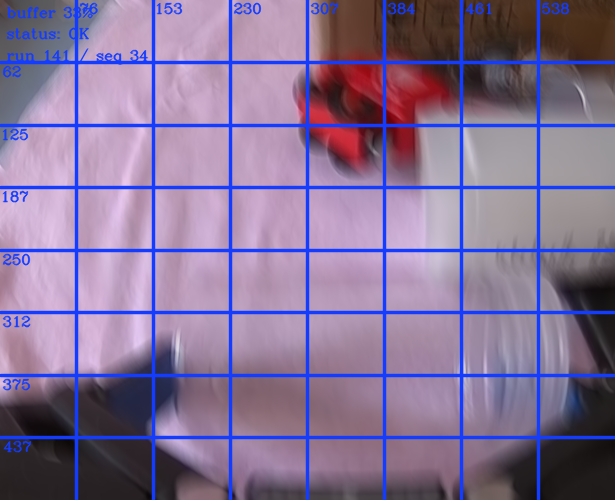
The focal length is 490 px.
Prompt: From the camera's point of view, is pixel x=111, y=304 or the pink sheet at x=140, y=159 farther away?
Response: The pink sheet at x=140, y=159

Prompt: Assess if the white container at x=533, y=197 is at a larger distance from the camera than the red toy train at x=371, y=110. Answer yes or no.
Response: No

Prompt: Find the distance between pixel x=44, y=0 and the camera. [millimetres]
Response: 605 millimeters

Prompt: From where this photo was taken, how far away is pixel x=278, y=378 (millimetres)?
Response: 116 millimeters

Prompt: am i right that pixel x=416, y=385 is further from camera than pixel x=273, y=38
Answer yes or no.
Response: No

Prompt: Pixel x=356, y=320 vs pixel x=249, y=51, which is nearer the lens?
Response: Pixel x=356, y=320

